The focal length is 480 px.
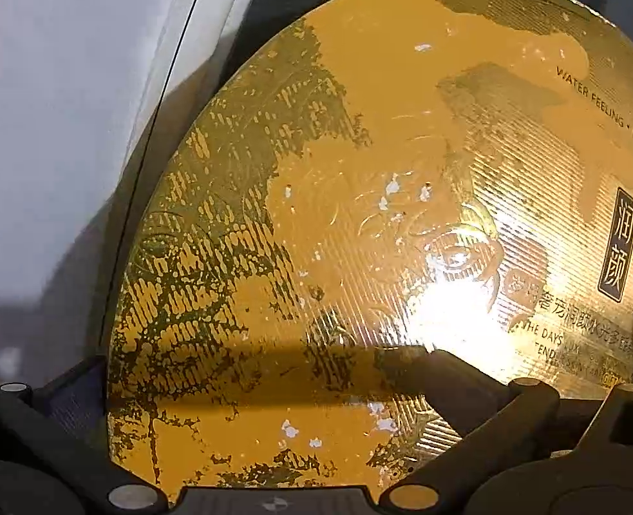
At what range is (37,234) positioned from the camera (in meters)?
0.17

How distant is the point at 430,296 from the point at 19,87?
161 millimetres

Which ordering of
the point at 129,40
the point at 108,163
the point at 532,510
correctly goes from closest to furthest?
the point at 532,510 → the point at 129,40 → the point at 108,163

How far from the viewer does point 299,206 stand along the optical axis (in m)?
0.16

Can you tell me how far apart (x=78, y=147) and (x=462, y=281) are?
146 millimetres

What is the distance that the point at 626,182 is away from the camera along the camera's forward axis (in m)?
0.20

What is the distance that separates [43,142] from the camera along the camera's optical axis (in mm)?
145

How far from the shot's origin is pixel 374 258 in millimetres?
164

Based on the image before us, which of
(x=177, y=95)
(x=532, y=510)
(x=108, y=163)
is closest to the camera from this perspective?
(x=532, y=510)

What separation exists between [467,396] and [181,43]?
0.504 ft

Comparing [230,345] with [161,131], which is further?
[161,131]

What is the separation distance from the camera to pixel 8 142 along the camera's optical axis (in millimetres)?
143

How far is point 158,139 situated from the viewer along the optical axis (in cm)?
17.3

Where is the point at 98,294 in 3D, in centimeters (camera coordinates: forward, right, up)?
(18.4, -9.0, -1.6)

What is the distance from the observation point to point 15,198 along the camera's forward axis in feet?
0.51

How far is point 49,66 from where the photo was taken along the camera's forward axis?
130mm

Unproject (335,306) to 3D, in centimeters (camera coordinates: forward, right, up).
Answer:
(15.7, 0.6, -1.6)

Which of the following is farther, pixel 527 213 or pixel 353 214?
pixel 527 213

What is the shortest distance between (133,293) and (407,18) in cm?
13.6

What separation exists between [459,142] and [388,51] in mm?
44

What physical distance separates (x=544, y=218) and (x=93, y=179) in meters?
0.18

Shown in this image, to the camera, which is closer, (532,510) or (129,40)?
(532,510)

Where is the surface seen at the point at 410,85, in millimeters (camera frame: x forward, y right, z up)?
(166, 35, 62)
